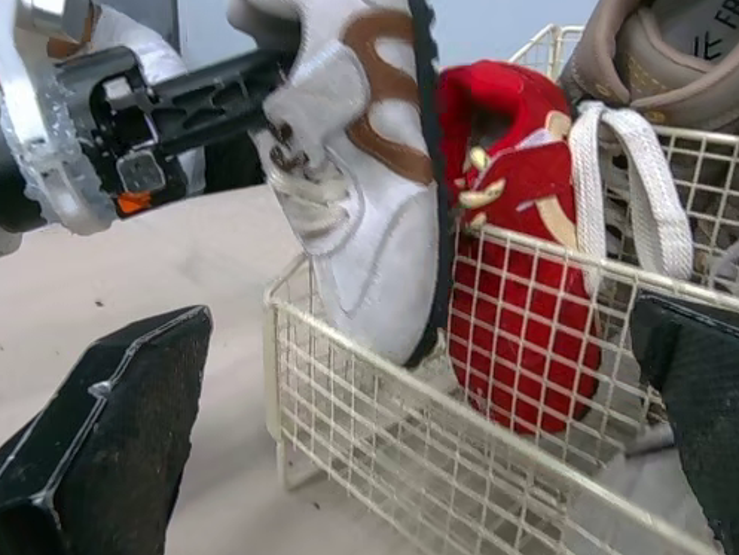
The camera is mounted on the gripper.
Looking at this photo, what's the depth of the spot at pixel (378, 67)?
19.1 cm
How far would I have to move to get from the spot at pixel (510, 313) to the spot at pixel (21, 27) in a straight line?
20.4 cm
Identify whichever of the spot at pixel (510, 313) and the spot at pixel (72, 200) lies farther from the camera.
The spot at pixel (510, 313)
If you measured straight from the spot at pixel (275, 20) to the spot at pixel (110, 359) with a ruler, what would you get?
15.9 cm
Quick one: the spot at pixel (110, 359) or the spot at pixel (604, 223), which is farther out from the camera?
The spot at pixel (604, 223)
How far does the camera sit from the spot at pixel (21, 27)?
19.0 cm
